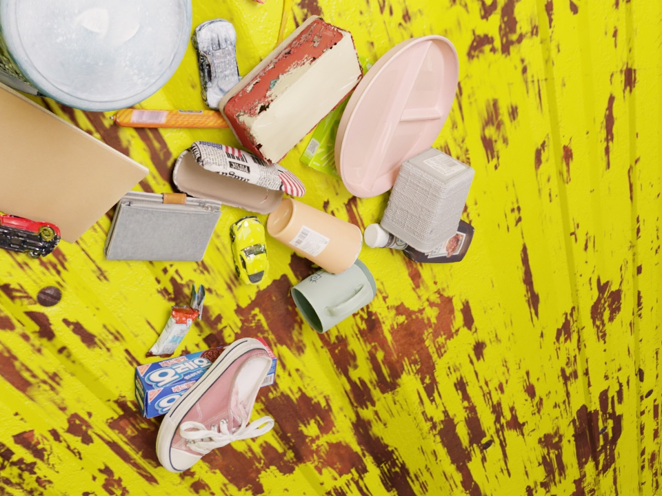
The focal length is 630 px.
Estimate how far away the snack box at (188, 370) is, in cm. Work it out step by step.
Opposite edges: (135, 394), (277, 360)
Real span ≈ 21.5 cm
Span in pixels = √((277 - 135)² + (394 - 360)²) = 146 px
Distance from the camera = focal length · real span / span in pixels = 630 · 21.5 / 146 = 92.8 cm
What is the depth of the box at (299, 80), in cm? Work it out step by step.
Opposite edges: (239, 141), (350, 33)
Real span ≈ 18.3 cm
Span in pixels = √((350 - 239)² + (141 - 33)²) = 155 px
Distance from the camera = focal length · real span / span in pixels = 630 · 18.3 / 155 = 74.4 cm
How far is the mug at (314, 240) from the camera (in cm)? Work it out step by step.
Opposite edges: (267, 217), (358, 255)
Real span ≈ 13.8 cm
Span in pixels = √((358 - 267)² + (255 - 217)²) = 99 px
Distance from the camera = focal length · real span / span in pixels = 630 · 13.8 / 99 = 87.8 cm
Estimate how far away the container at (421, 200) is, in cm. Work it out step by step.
Opposite edges: (444, 153), (411, 247)
Real span ≈ 14.4 cm
Span in pixels = √((444 - 411)² + (247 - 153)²) = 100 px
Distance from the camera = focal length · real span / span in pixels = 630 · 14.4 / 100 = 90.7 cm
